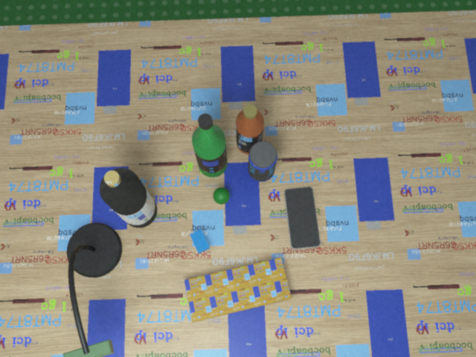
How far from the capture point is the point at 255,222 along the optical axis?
137.1cm

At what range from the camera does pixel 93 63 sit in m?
1.492

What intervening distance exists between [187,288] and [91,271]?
0.777ft

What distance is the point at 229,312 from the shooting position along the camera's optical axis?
4.220 feet

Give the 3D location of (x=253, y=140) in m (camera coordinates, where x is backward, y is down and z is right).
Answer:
(-1.321, -0.091, 0.039)

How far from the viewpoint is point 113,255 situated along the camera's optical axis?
4.372 ft

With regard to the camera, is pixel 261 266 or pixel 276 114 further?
pixel 276 114

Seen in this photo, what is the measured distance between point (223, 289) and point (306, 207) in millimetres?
292

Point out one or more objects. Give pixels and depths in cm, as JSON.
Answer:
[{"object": "phone", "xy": [302, 218], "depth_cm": 136.4}, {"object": "box", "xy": [237, 289], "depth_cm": 130.0}]

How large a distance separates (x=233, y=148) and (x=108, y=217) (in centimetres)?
36.2

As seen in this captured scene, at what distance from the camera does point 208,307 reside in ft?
4.230

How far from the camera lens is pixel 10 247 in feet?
4.456

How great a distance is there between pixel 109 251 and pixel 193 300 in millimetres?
239

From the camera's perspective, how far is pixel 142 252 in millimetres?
1352

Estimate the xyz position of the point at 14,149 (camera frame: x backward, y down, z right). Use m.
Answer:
(-1.427, -0.077, -0.584)

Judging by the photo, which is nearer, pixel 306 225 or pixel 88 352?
pixel 88 352

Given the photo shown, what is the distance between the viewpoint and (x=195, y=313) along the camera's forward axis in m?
1.286

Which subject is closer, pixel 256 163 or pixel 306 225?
pixel 256 163
